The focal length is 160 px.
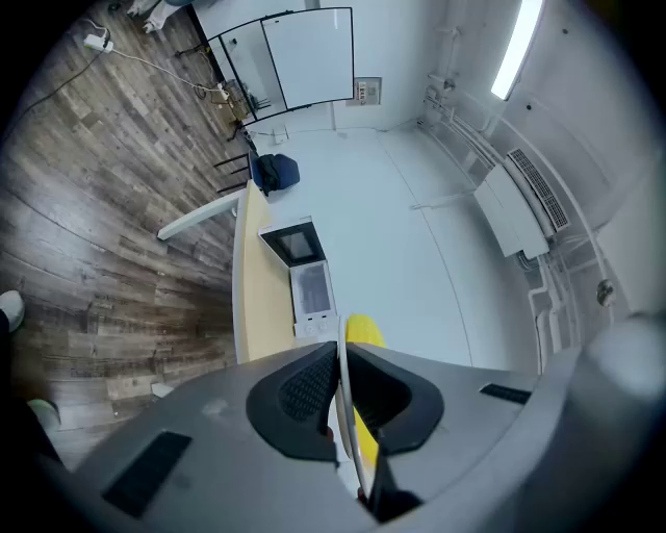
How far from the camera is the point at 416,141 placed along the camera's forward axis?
6.288 ft

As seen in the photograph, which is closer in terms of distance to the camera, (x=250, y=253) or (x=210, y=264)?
(x=250, y=253)

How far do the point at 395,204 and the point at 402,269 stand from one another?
72.9cm

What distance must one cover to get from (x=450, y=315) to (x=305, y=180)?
2126 mm

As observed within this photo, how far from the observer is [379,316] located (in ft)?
4.171

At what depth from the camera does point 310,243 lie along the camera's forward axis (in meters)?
0.723

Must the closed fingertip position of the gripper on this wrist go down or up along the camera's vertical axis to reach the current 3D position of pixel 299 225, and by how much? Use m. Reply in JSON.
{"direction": "up", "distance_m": 0.210}

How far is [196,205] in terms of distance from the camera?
95.2cm

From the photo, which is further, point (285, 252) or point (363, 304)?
point (363, 304)

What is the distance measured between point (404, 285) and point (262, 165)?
1.769 metres

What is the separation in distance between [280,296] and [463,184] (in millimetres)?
2506

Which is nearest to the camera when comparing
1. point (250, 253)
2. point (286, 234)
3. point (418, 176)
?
point (250, 253)

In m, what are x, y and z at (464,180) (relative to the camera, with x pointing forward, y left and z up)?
(1.594, -1.741, 1.145)

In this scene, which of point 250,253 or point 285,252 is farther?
point 285,252

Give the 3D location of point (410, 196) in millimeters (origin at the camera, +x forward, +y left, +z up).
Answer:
(1603, -862, 794)

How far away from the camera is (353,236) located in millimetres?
1496

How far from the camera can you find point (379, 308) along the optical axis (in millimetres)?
1290

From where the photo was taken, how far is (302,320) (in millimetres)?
781

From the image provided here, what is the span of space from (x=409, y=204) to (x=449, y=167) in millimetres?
1090

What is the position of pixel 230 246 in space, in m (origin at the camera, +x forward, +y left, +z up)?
(1.305, 0.976, 0.183)

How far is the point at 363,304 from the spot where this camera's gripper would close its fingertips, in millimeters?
1257

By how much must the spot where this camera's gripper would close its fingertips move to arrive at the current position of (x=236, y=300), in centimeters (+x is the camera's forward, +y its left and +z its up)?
(33.4, 31.9, -5.7)

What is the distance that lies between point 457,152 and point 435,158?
13.72 inches

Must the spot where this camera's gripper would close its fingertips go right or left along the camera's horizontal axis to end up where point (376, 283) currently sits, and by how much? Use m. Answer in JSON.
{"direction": "right", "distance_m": 0.357}

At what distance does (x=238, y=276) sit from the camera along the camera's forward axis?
46.5 cm

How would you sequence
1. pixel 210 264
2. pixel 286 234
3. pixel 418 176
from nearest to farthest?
1. pixel 286 234
2. pixel 210 264
3. pixel 418 176

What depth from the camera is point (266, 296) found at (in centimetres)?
58.3
